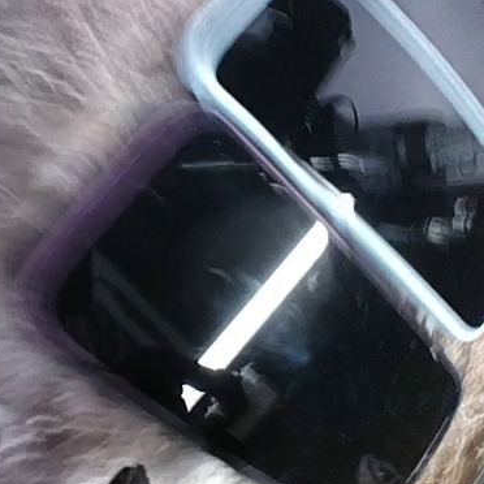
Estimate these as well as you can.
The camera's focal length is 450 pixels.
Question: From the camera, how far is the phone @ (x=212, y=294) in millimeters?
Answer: About 129 mm

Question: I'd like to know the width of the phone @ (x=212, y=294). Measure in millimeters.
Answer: About 76 mm

